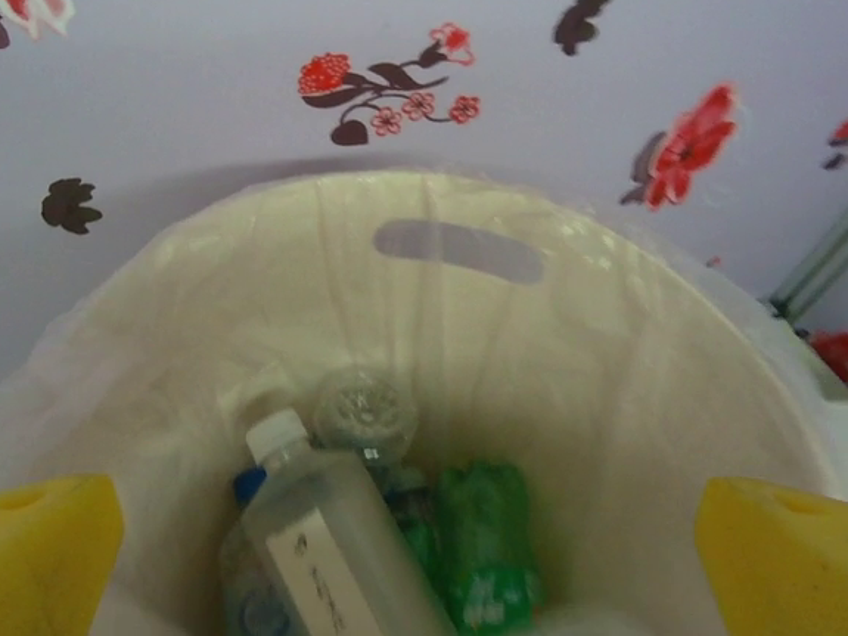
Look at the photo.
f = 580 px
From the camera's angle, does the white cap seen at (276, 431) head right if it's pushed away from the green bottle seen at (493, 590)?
no
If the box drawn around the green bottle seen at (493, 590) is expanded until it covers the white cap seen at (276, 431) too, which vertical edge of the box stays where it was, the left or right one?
right
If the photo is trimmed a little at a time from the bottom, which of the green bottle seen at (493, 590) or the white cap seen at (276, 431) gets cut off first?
the green bottle
